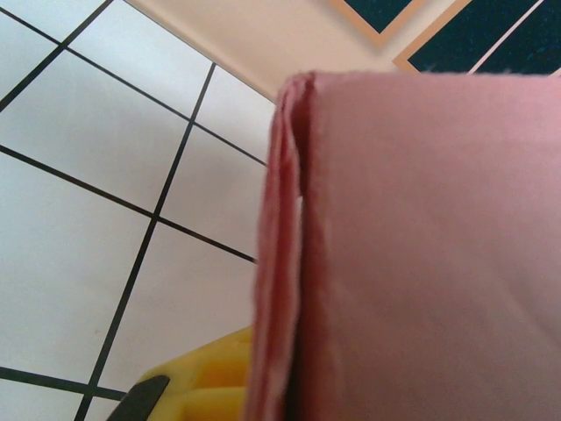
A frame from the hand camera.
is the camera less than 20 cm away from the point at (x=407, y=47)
No
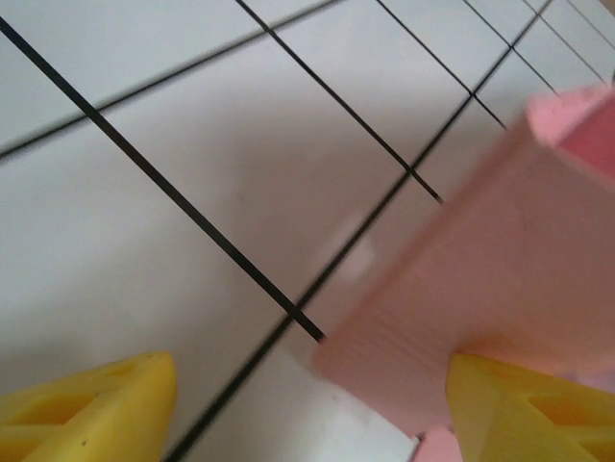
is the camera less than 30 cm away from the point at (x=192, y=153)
Yes
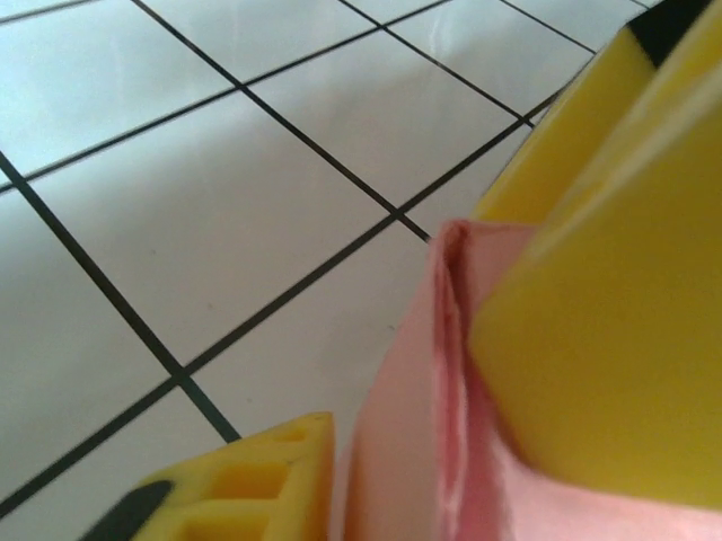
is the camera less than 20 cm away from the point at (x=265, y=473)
Yes
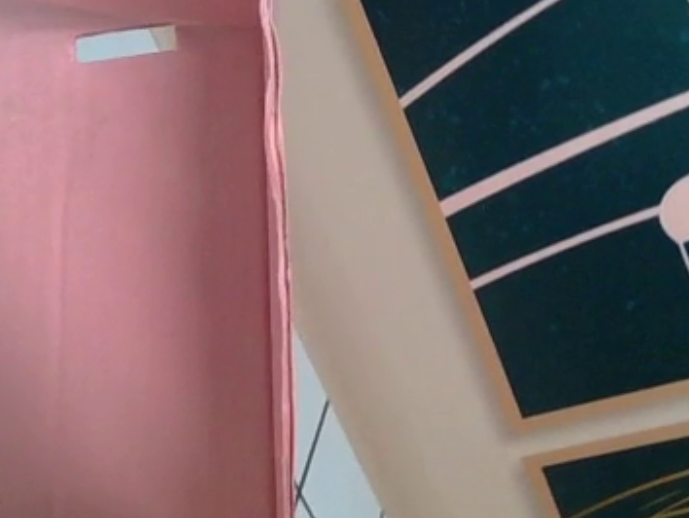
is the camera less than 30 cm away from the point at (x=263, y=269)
Yes
